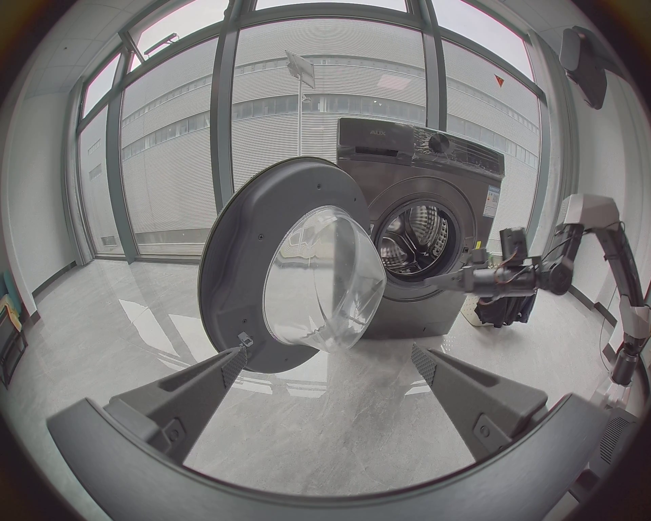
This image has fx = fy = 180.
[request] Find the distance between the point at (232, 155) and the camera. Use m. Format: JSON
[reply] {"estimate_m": 1.084}
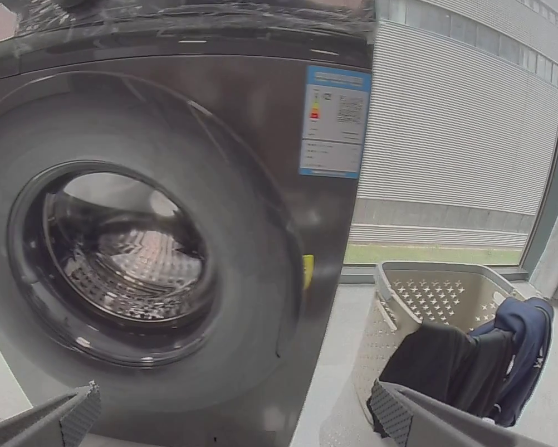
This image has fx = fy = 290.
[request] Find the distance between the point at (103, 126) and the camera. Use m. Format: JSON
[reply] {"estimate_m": 0.234}
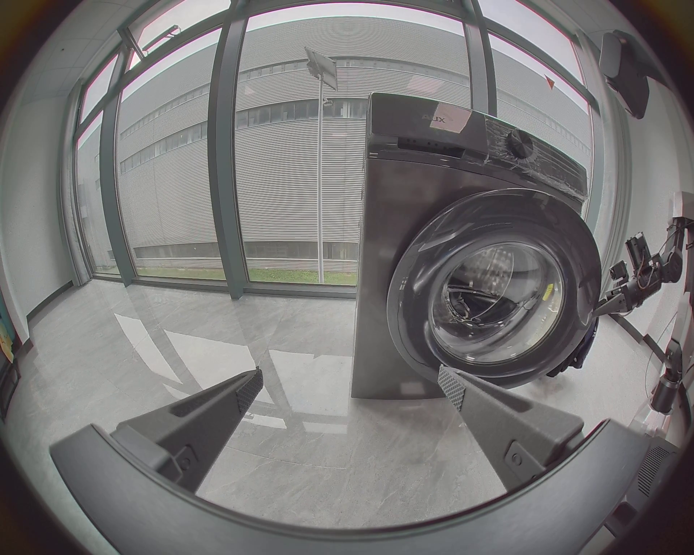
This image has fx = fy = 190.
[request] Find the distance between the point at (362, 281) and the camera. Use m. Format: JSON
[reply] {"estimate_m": 0.387}
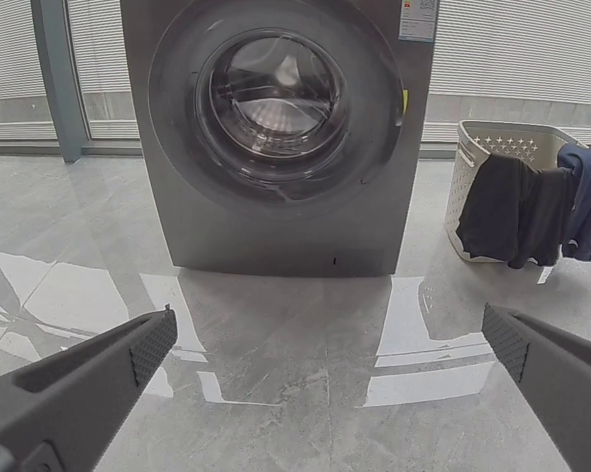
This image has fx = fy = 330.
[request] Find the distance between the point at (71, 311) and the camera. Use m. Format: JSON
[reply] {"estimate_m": 0.773}
